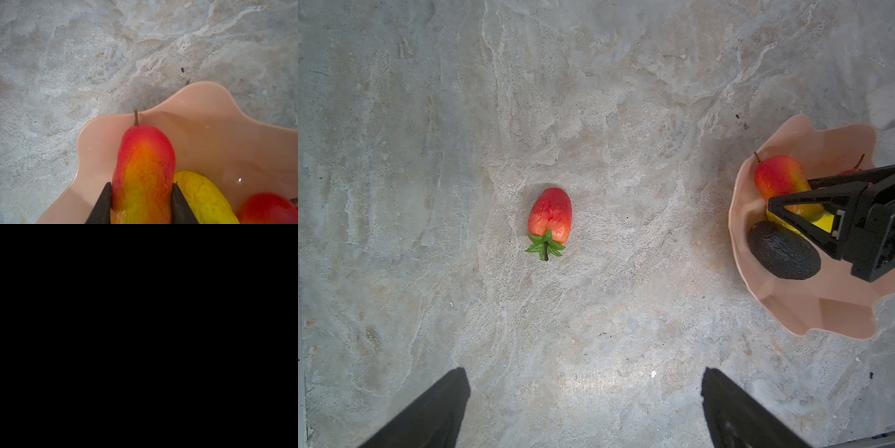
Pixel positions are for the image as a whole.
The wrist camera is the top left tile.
Need the vertical delta between the gripper's pointing axis and the mango at [145, 153] in end-effector coordinates. I need it in mm. Tell me briefly.
Answer:
Just 29 millimetres up.
The mango at [145, 153] — depth, in mm? Answer in a sentence.
Answer:
That's 84 millimetres.
